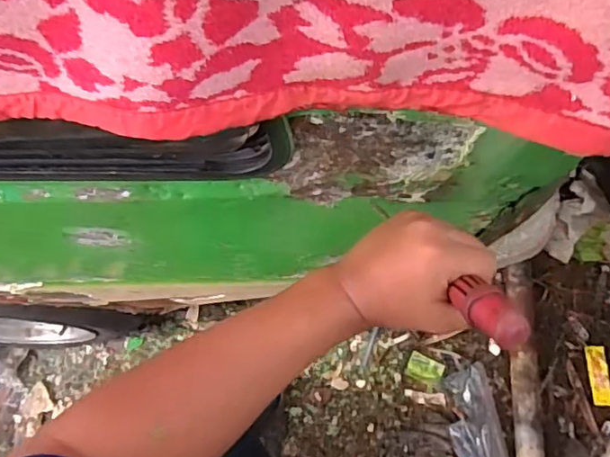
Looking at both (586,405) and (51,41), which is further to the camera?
(586,405)

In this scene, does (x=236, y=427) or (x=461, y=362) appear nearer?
(x=236, y=427)

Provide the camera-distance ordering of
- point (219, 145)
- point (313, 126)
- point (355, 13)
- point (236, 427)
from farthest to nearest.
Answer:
1. point (219, 145)
2. point (313, 126)
3. point (236, 427)
4. point (355, 13)

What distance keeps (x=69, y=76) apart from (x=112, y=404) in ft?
0.684

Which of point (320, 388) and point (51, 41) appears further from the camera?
point (320, 388)

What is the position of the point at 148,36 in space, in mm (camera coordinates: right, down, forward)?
(-84, -104, 299)

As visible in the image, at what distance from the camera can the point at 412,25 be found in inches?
12.16

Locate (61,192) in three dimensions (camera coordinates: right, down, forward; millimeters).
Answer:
(-219, -33, 502)

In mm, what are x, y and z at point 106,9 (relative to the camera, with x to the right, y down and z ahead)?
(-107, -118, 296)

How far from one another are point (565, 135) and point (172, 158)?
0.296 meters

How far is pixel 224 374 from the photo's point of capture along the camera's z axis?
37.9cm

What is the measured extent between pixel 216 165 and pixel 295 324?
0.159 m

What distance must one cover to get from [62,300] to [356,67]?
2.435ft

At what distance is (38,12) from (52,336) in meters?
1.130

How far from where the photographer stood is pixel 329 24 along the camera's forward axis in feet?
1.007

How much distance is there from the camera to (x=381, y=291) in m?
0.389

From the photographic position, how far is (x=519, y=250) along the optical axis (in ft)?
2.625

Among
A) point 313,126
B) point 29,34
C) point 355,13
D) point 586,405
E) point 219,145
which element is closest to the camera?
point 355,13

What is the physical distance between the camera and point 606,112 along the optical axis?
0.332 m

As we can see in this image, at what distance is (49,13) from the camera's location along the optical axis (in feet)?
1.035

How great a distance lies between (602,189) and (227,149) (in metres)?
1.186

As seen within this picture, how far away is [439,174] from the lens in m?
0.467

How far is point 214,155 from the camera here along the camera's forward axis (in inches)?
18.68
